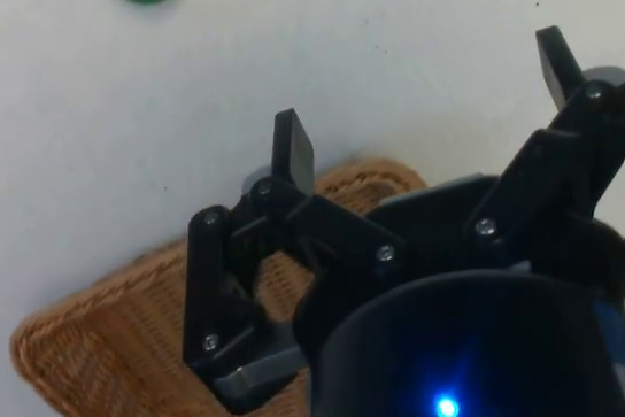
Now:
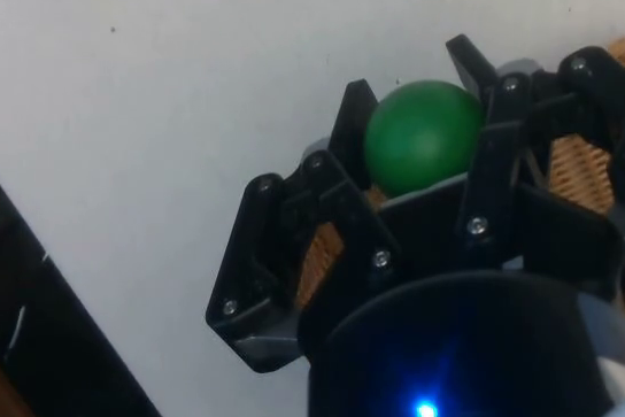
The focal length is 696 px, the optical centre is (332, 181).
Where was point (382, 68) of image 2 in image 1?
[150, 178]
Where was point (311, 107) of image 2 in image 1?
[84, 214]
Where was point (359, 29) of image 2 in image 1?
[125, 145]
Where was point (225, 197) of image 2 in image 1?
[0, 301]
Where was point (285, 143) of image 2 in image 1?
[60, 247]
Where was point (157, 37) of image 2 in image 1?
out of view
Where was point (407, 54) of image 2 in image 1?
[172, 166]
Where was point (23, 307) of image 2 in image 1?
out of view
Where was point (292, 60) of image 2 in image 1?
[61, 173]
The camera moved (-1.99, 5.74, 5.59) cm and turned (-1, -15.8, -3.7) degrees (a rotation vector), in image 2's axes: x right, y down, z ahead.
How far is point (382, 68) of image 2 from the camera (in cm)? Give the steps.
Same point in image 1: (150, 178)
Lens distortion: small
With the camera's turn undone = (150, 178) rotated by (1, 15.8, 3.7) degrees = (347, 161)
Disparity in y = 161 - 68 = 93 px
Pixels from centre = 161 - 181 = -20 px
Depth = (focal length * move down - pixels from centre * move ahead) / disparity = (696 * 5.74 - (-20) * 5.59) / 93 = (3995.04 - (-111.8)) / 93 = 4106.84 / 93 = 44.2 cm
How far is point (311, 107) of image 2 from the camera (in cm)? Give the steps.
Same point in image 1: (84, 214)
Lens distortion: small
With the camera's turn undone = (84, 214) rotated by (1, 15.8, 3.7) degrees = (284, 191)
Disparity in y = 191 - 107 = 84 px
Pixels from centre = 191 - 181 = 10 px
Depth = (focal length * move down - pixels from centre * move ahead) / disparity = (696 * 5.74 - 10 * 5.59) / 84 = (3995.04 - 55.9) / 84 = 3939.14 / 84 = 46.9 cm
